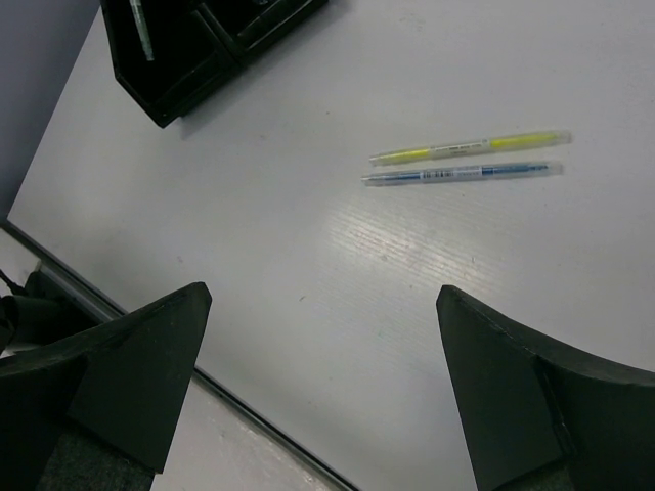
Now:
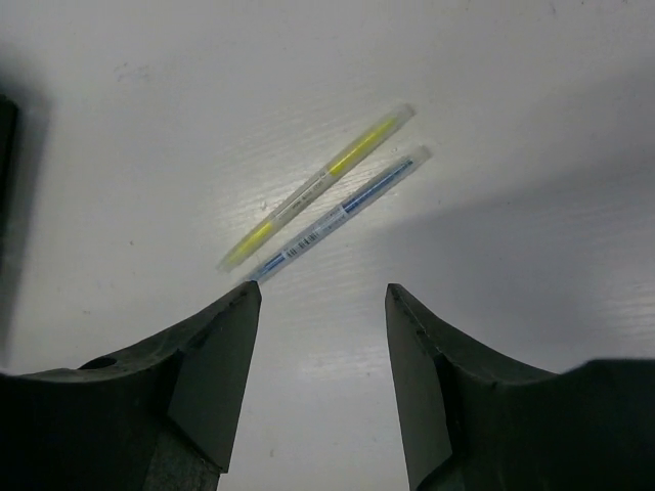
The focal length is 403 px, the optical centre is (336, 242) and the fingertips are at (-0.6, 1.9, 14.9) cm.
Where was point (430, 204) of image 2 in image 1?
[539, 201]
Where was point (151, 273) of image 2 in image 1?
[325, 138]
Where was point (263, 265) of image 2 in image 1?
[400, 173]
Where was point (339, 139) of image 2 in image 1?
[510, 128]
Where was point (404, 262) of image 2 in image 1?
[493, 227]
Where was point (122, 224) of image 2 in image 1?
[332, 98]
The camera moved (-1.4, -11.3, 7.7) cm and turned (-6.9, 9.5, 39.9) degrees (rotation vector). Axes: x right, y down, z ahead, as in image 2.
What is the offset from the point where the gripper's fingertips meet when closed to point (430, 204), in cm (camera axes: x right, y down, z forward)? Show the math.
In image 1: (539, 201)
Lens distortion: small
With the camera's turn undone = (539, 201) rotated by (6.9, -9.5, -39.9) degrees = (385, 61)
Disparity in y = 61 - 204 = -143 px
Pixels from centre = 61 - 242 = -181 px
Depth = (focal length * move down - pixels from centre * move ahead) / disparity = (403 * (-11.3) - (-181) * 7.7) / (-143) = (-4553.9 - (-1393.7)) / (-143) = -3160.2 / (-143) = 22.1 cm
Right of the camera = (x - centre x) * depth / focal length = (430 - 336) * 22.1 / 403 = 5.2 cm
Down from the camera = (y - centre y) * depth / focal length = (204 - 242) * 22.1 / 403 = -2.1 cm
Offset = (right, down, depth) - fingertips = (5.2, -2.1, 22.1) - (-0.6, 1.9, 14.9) = (5.8, -4.0, 7.2) cm
Is that point where the fingertips would close? no
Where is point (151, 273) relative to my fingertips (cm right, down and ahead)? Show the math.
In image 1: (325, 138)
Lens distortion: small
With the camera's turn undone = (325, 138) rotated by (6.9, -9.5, -39.9) degrees = (175, 141)
Disparity in y = 141 - 273 = -132 px
Pixels from centre = 141 - 242 = -101 px
Depth = (focal length * move down - pixels from centre * move ahead) / disparity = (403 * (-11.3) - (-101) * 7.7) / (-132) = (-4553.9 - (-777.7)) / (-132) = -3776.2 / (-132) = 28.6 cm
Right of the camera = (x - centre x) * depth / focal length = (151 - 336) * 28.6 / 403 = -13.1 cm
Down from the camera = (y - centre y) * depth / focal length = (273 - 242) * 28.6 / 403 = 2.2 cm
Offset = (right, down, depth) - fingertips = (-13.1, 2.2, 28.6) - (-0.6, 1.9, 14.9) = (-12.5, 0.3, 13.7) cm
Is that point where the fingertips would close? no
